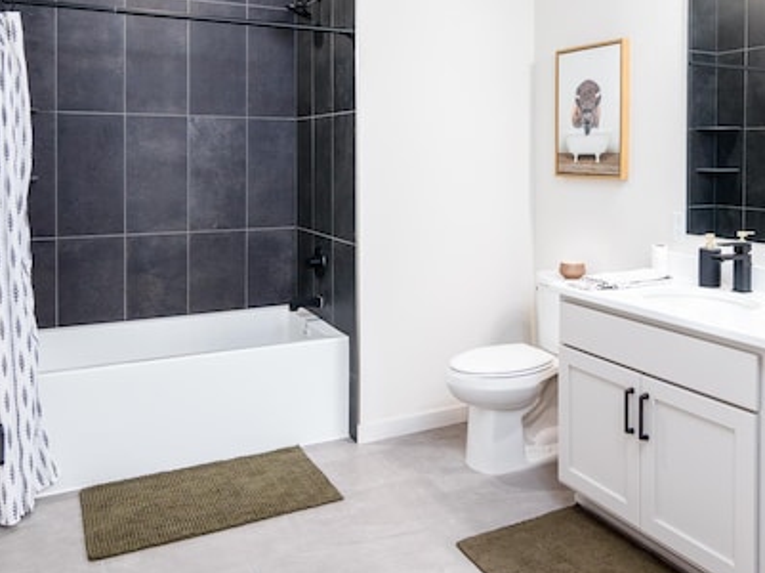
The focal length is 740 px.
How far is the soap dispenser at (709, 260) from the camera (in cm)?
272.5
